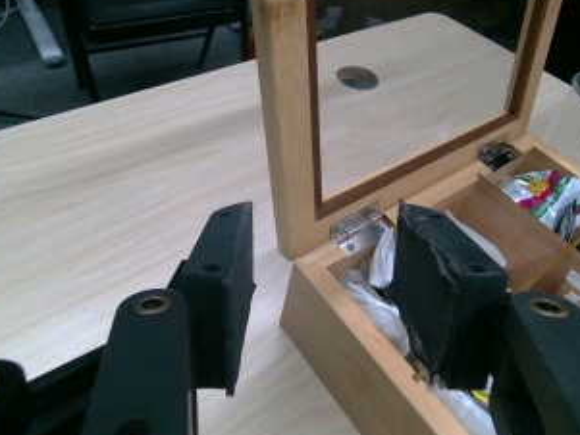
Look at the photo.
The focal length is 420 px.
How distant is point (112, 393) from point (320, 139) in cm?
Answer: 16.9 cm
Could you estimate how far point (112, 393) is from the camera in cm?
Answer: 5.5 cm
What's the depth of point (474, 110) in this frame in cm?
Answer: 27.6 cm
